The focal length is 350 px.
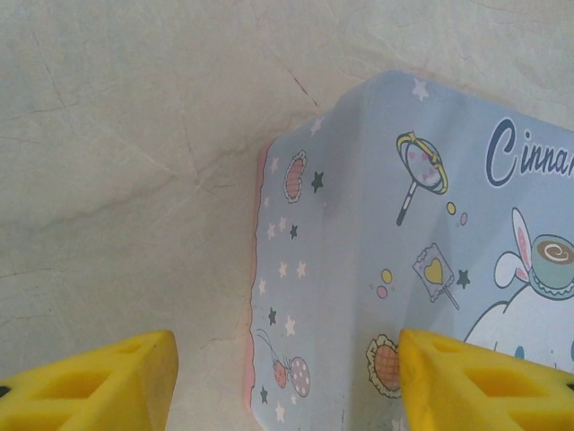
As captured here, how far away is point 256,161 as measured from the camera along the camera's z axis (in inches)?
6.14

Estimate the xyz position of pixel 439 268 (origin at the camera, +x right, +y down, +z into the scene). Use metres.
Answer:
(0.046, 0.015, 0.102)

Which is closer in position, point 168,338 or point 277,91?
point 168,338

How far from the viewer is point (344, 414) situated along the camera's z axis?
8.8 centimetres

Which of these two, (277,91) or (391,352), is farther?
(277,91)

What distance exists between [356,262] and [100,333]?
0.098 metres

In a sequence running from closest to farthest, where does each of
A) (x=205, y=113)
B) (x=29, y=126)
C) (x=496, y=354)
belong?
1. (x=496, y=354)
2. (x=29, y=126)
3. (x=205, y=113)

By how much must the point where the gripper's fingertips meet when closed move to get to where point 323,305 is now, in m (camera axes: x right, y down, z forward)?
(0.011, -0.010, 0.007)

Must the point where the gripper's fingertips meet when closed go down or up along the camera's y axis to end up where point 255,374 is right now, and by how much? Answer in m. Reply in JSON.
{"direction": "down", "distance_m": 0.029}

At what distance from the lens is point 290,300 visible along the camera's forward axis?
119 millimetres

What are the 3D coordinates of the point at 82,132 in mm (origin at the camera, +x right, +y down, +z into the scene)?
(-72, -30, 126)

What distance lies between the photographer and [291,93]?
0.539 feet

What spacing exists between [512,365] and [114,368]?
0.261 ft

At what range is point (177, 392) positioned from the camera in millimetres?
138

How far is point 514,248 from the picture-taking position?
119 millimetres

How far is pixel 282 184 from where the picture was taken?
131 millimetres

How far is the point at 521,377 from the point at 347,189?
0.055m

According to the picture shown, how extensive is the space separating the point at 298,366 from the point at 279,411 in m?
0.023

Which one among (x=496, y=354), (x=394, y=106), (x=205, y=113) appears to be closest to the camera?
(x=496, y=354)

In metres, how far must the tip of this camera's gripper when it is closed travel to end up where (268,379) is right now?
0.045

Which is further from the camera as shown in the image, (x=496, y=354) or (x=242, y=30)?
(x=242, y=30)

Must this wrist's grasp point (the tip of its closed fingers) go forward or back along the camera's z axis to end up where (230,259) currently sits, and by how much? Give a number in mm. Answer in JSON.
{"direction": "forward", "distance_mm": 57}

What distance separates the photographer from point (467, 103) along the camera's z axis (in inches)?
4.27

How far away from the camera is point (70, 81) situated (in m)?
0.125

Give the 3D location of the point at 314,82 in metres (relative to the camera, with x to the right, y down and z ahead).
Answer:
(0.016, -0.065, 0.170)

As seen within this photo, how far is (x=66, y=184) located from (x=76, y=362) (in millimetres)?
75
